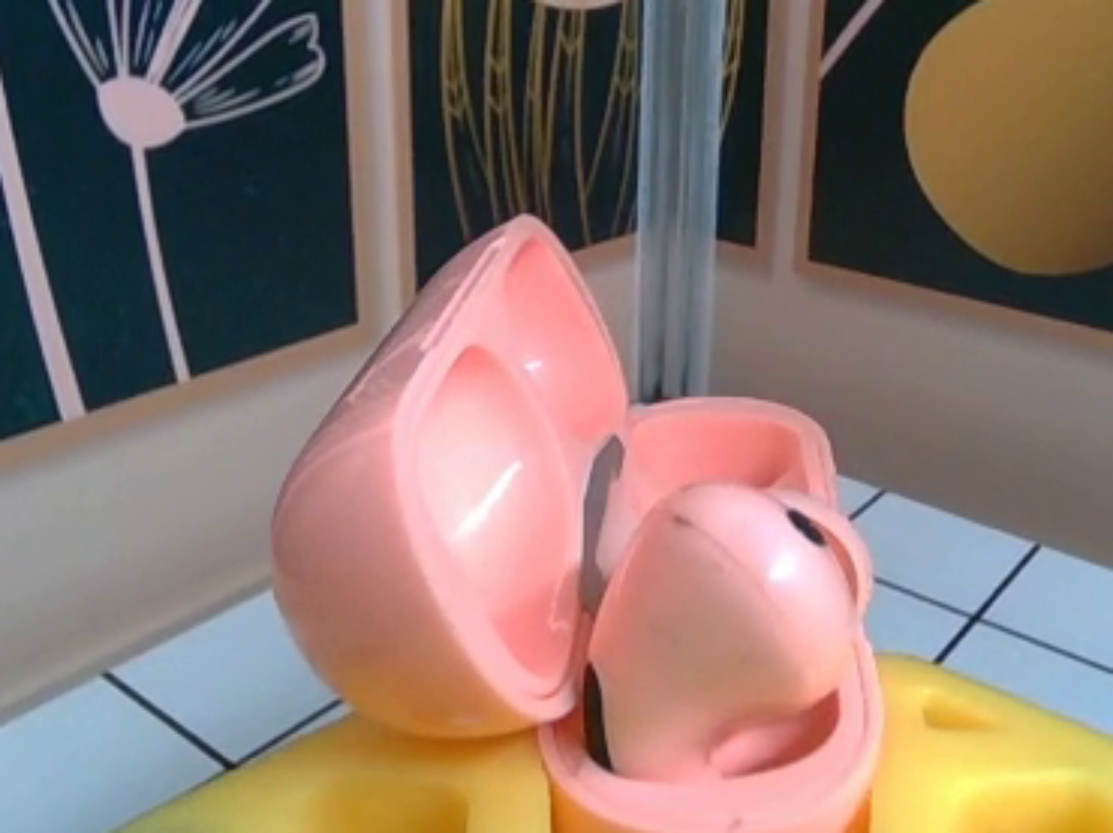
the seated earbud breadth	1.6 cm
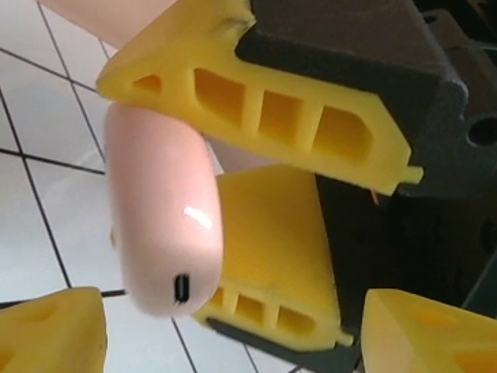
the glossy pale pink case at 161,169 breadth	2.0 cm
